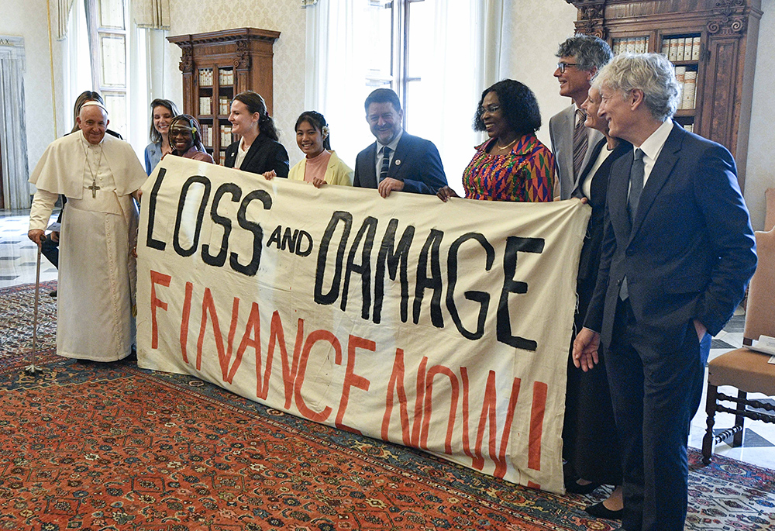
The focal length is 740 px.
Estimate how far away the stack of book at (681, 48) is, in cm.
563.3
